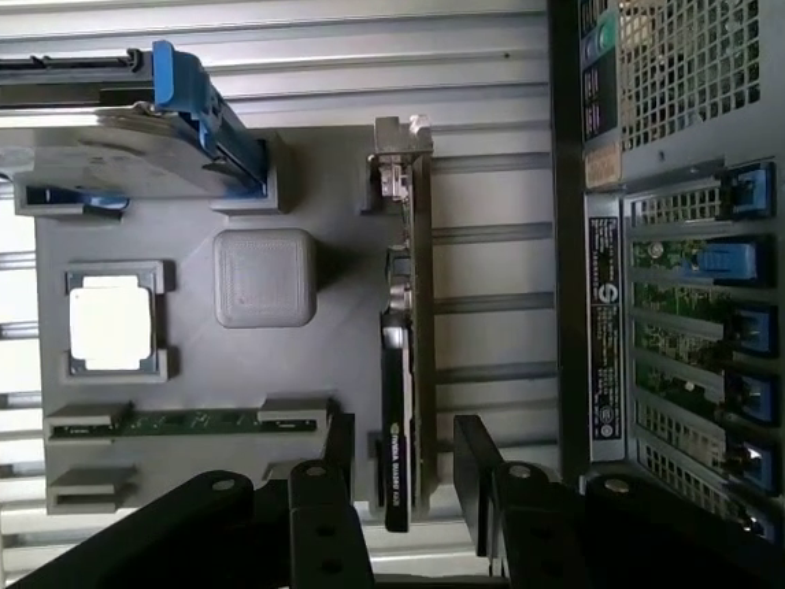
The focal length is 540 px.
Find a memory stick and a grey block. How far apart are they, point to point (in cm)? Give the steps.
Memory stick: pixel (189, 419), depth ≈ 28.4 cm
Grey block: pixel (263, 278), depth ≈ 15.6 cm
Offset across the image ≈ 10.0 cm
Depth offset = 28.4 - 15.6 = 12.8 cm
Straight-line distance = √(offset across the image² + depth offset²) = √(10.0² + 12.8²) = 16.2 cm
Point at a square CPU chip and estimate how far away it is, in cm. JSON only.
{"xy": [113, 319], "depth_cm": 28.0}
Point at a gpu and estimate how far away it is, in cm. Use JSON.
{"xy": [406, 329], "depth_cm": 22.2}
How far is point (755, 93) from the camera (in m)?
0.158
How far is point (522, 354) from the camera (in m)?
0.303
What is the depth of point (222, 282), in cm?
15.7
